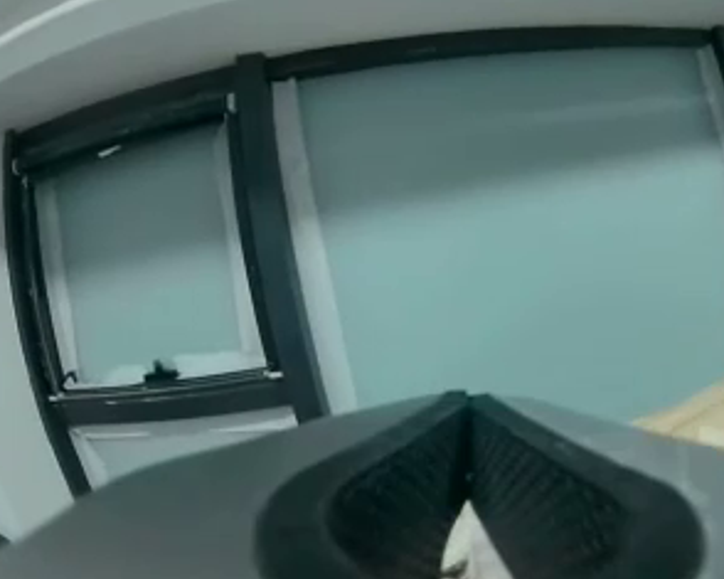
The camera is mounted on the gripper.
Estimate the camera's range to pixel (385, 250). Use m.
1.029 m.

What depth does the camera see pixel (328, 222) at? Use m.
1.035 m.

Please tell me the depth of pixel (281, 114) as seen from the camera. Use m.
0.984 m.

What is the distance between the camera and pixel (675, 343)? Use m.
0.982 m.

Distance of pixel (722, 161) from the lens? Use m.
0.867 m.

Determine whether pixel (348, 235) is located at a distance greater than 1.4 m from the camera. True or false?
False.

Measure the straight-line distance from pixel (348, 235) to pixel (328, 222). Use m.
0.064 m.

